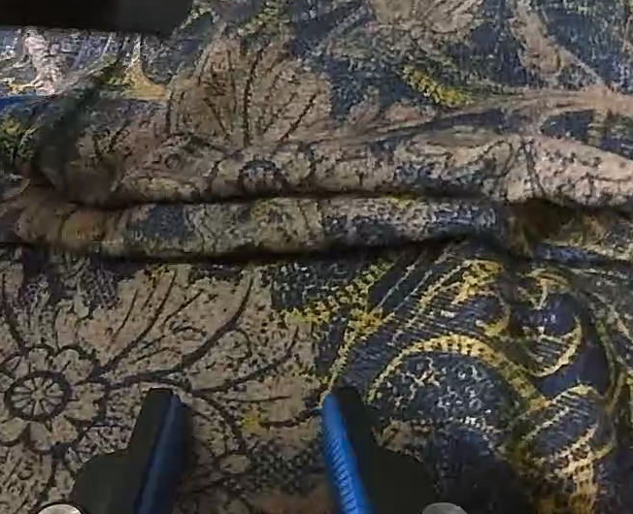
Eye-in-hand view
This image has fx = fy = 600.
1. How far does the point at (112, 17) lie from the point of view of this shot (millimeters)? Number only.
121
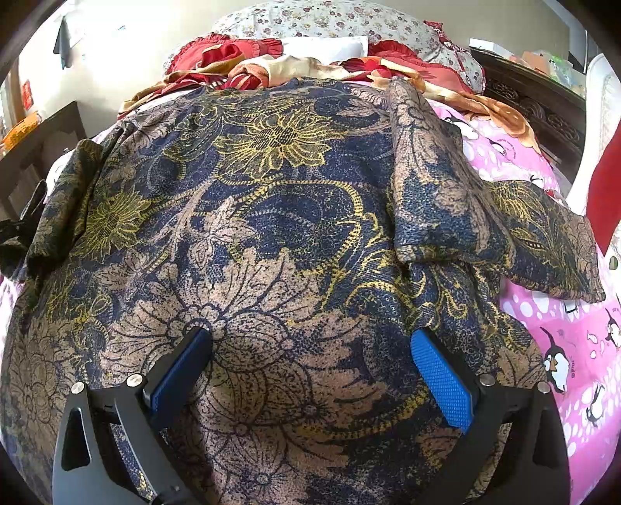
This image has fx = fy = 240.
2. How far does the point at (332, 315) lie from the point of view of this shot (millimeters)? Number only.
107
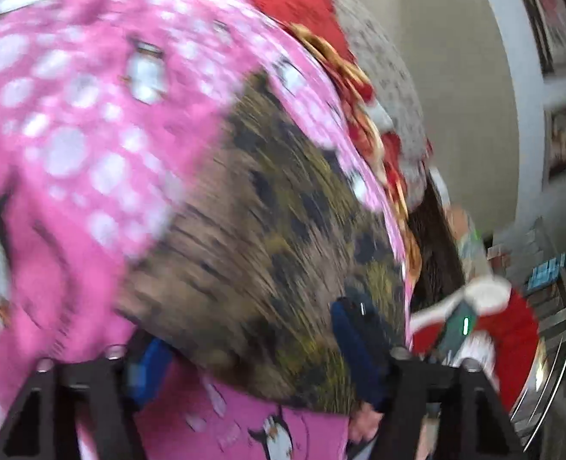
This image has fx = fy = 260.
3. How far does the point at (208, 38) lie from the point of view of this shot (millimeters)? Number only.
185
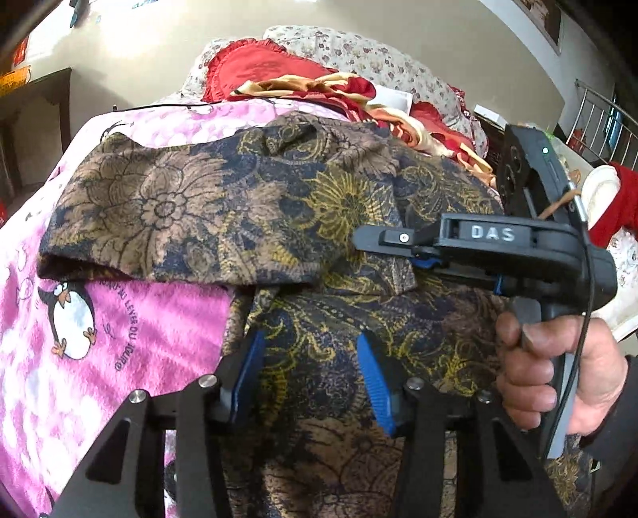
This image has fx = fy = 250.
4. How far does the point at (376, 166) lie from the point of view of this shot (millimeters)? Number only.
229
